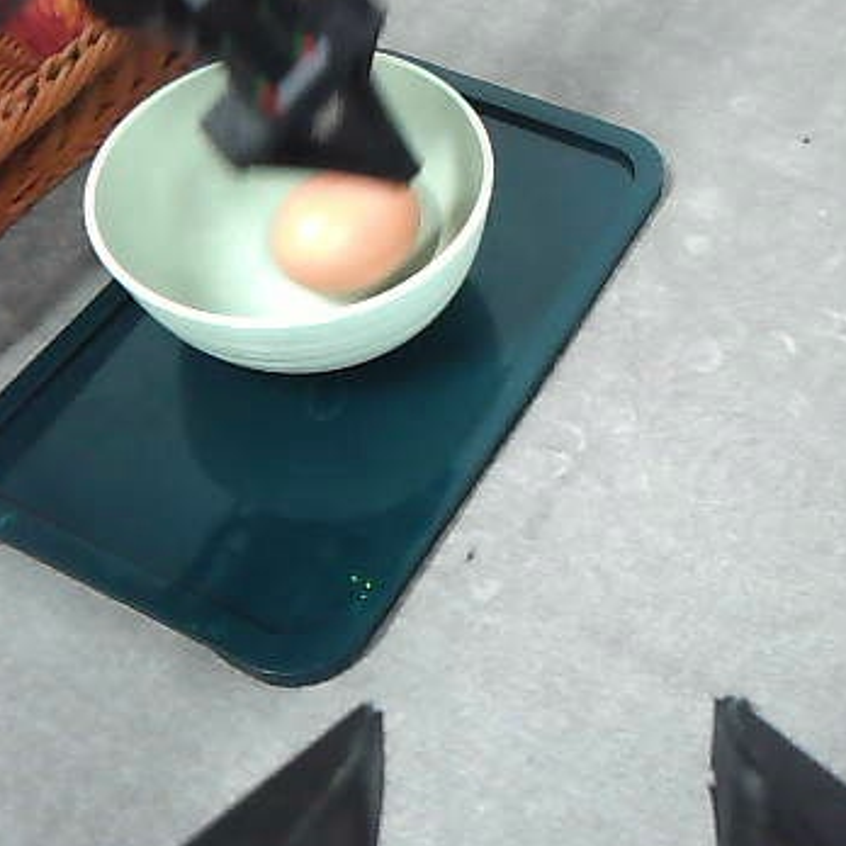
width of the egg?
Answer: Around 47 mm across.
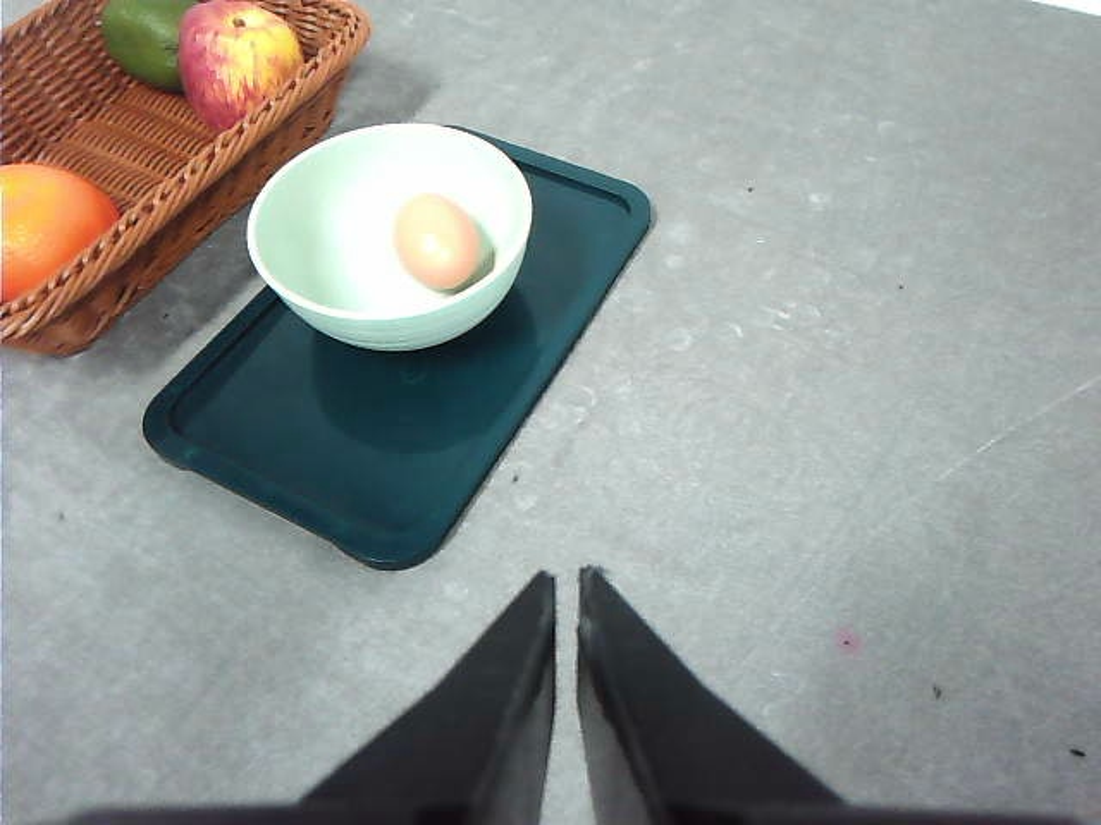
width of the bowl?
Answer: Around 128 mm across.
